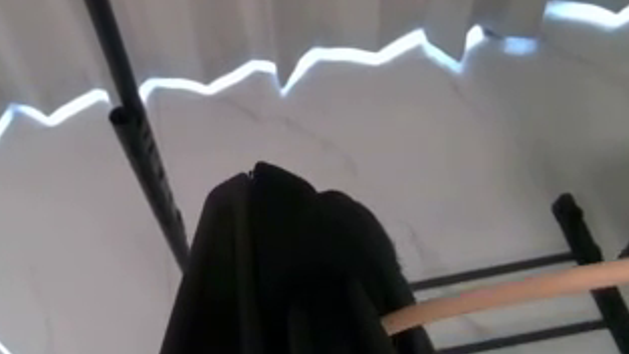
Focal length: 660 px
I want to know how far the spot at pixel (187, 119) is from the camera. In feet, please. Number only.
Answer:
5.3
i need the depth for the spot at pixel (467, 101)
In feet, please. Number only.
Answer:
5.3
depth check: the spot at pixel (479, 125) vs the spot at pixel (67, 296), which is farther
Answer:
spot at pixel (479, 125)
